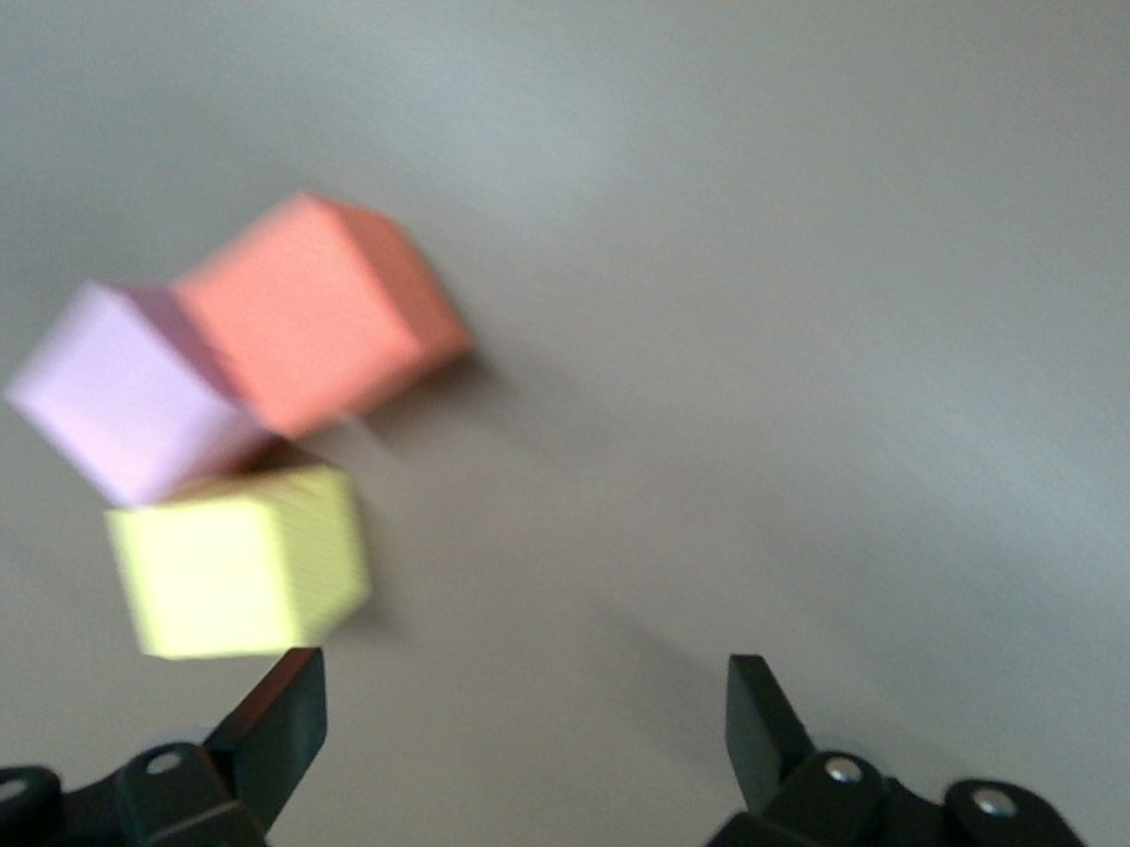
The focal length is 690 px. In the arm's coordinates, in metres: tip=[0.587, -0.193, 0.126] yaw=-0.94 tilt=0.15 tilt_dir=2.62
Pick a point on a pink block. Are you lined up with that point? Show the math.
Pink block: pixel (124, 390)
Spot straight below the gripper: (588, 530)
Error right in the image ~ -0.161 m
Error up in the image ~ 0.067 m
Image right, in the arm's axes = (cos(yaw), sin(yaw)) = (cos(-0.94), sin(-0.94)) = (0.590, -0.808)
Image up, in the arm's axes = (-sin(yaw), cos(yaw)) = (0.808, 0.590)
Move = error right * image right + error up * image up = -0.161 * (0.590, -0.808) + 0.067 * (0.808, 0.590) = (-0.041, 0.170) m
Target = tip + move = (0.587, -0.193) + (-0.041, 0.170) = (0.546, -0.023) m
Length of the move = sqrt((-0.041)**2 + 0.170**2) = 0.175 m
Lined up (within 0.02 m)? 0.175 >= 0.02, so no
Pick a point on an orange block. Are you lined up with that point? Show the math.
Orange block: pixel (318, 309)
Spot straight below the gripper: (588, 530)
Error right in the image ~ -0.085 m
Error up in the image ~ 0.094 m
Image right, in the arm's axes = (cos(yaw), sin(yaw)) = (cos(-0.94), sin(-0.94)) = (0.590, -0.808)
Image up, in the arm's axes = (-sin(yaw), cos(yaw)) = (0.808, 0.590)
Move = error right * image right + error up * image up = -0.085 * (0.590, -0.808) + 0.094 * (0.808, 0.590) = (0.026, 0.124) m
Target = tip + move = (0.587, -0.193) + (0.026, 0.124) = (0.613, -0.069) m
Length of the move = sqrt(0.026**2 + 0.124**2) = 0.127 m
Lined up (within 0.02 m)? 0.127 >= 0.02, so no
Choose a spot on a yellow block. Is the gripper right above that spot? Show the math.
Yellow block: pixel (239, 562)
Spot straight below the gripper: (588, 530)
Error right in the image ~ -0.125 m
Error up in the image ~ 0.002 m
Image right, in the arm's axes = (cos(yaw), sin(yaw)) = (cos(-0.94), sin(-0.94)) = (0.590, -0.808)
Image up, in the arm's axes = (-sin(yaw), cos(yaw)) = (0.808, 0.590)
Move = error right * image right + error up * image up = -0.125 * (0.590, -0.808) + 0.002 * (0.808, 0.590) = (-0.072, 0.102) m
Target = tip + move = (0.587, -0.193) + (-0.072, 0.102) = (0.515, -0.091) m
Length of the move = sqrt((-0.072)**2 + 0.102**2) = 0.125 m
Lined up (within 0.02 m)? 0.125 >= 0.02, so no
